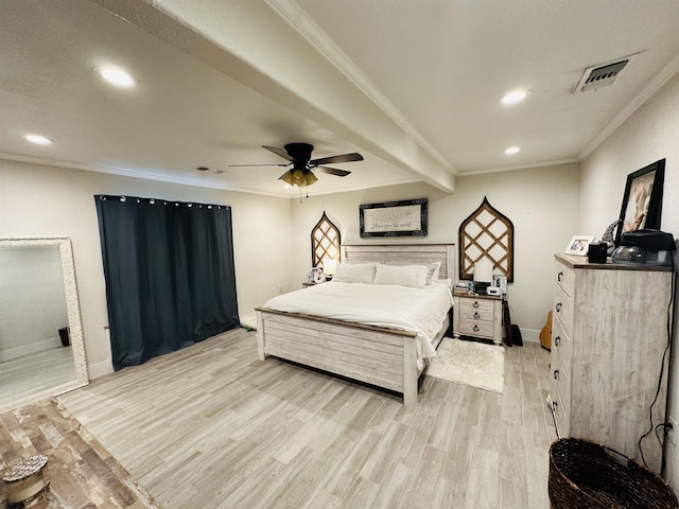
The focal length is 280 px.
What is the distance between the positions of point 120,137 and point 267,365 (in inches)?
107

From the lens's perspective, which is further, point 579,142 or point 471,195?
point 471,195

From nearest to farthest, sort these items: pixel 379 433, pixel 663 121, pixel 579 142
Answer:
1. pixel 663 121
2. pixel 379 433
3. pixel 579 142

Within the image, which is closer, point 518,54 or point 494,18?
point 494,18

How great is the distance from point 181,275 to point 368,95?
362cm

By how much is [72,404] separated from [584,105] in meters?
5.08

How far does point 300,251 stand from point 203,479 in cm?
439

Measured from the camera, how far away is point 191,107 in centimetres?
181

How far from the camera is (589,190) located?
300 centimetres

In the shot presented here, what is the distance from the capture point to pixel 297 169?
2.67 m

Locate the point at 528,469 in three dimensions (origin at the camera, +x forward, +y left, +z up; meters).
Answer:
(1.81, -1.23, -1.40)

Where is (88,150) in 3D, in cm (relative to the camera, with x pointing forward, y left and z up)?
(257, 232, 97)

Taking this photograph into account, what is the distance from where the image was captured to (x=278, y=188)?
16.4 ft

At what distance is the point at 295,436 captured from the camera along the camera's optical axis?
7.16ft

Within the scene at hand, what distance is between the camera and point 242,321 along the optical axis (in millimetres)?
4812

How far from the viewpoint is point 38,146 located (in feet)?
8.07

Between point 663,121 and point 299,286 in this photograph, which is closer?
point 663,121

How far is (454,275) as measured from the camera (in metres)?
4.27

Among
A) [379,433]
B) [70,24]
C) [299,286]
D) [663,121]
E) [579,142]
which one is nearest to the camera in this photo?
[70,24]

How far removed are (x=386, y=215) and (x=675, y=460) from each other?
3844 mm

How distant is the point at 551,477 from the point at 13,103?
3.79 metres

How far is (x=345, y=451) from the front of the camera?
6.63 feet

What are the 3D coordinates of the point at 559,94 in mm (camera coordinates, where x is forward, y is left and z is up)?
(1786, -1414, 1026)
